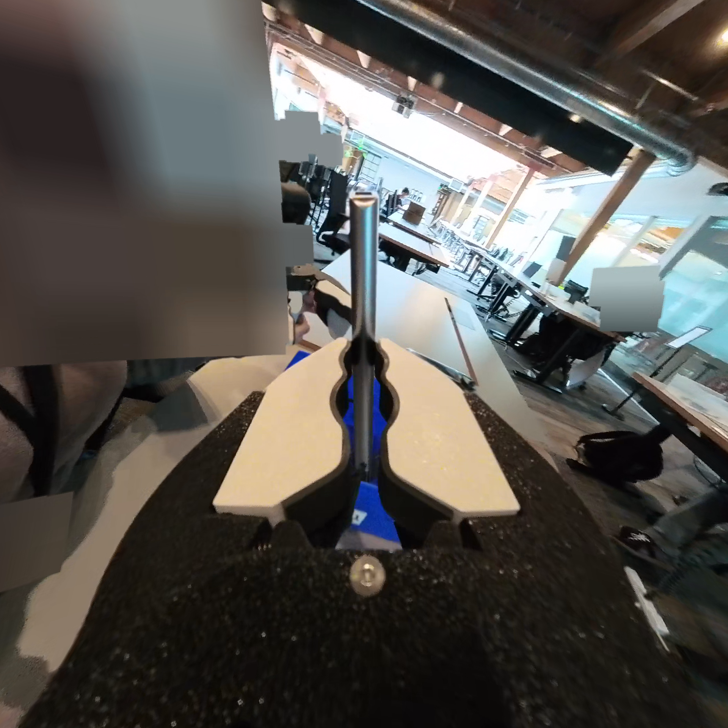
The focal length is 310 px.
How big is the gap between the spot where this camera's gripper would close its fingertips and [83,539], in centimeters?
33.7

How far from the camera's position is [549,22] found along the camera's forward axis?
3158 mm

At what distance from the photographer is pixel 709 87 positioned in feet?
11.090

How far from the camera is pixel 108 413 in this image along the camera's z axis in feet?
1.226

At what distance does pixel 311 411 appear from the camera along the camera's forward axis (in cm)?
8.8

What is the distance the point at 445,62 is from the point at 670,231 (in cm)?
432.6

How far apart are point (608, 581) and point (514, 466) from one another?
0.081 ft

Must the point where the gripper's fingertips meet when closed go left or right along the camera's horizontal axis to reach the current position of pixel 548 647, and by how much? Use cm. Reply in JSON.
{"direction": "right", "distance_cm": 2.5}

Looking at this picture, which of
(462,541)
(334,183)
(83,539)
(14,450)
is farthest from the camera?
(334,183)

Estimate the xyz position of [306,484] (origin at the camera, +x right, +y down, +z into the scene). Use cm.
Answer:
(-1.3, 2.7, 6.8)

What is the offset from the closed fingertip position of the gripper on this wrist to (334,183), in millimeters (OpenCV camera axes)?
(-289, -1742, 2818)

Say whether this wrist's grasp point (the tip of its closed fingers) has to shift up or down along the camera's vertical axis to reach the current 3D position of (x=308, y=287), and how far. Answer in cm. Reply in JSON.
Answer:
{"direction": "up", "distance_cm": 8.2}

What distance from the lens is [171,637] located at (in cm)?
4.3

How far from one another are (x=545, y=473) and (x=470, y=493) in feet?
0.064

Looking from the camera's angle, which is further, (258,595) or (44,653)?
(44,653)

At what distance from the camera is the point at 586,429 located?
2.780m

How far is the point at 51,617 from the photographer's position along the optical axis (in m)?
0.236

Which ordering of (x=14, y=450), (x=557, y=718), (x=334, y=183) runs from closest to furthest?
(x=557, y=718), (x=14, y=450), (x=334, y=183)

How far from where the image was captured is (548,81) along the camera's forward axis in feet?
11.552

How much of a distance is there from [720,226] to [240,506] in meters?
6.530

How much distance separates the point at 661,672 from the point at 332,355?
0.326 ft

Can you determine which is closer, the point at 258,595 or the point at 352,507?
the point at 258,595

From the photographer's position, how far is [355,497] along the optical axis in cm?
34.5

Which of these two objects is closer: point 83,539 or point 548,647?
point 548,647

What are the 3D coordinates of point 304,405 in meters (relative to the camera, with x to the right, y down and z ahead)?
(-0.018, 0.012, 0.090)

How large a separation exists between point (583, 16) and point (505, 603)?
223.23 inches

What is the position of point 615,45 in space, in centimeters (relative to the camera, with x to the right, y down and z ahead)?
(260.0, -328.4, 315.1)
